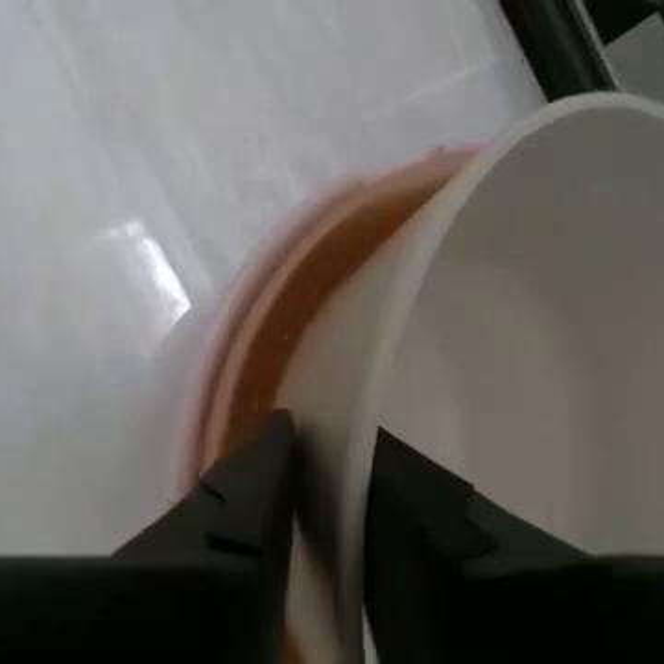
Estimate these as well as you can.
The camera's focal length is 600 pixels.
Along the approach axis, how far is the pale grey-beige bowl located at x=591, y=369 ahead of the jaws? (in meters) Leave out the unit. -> 0.051
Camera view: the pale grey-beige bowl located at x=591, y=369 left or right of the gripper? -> right
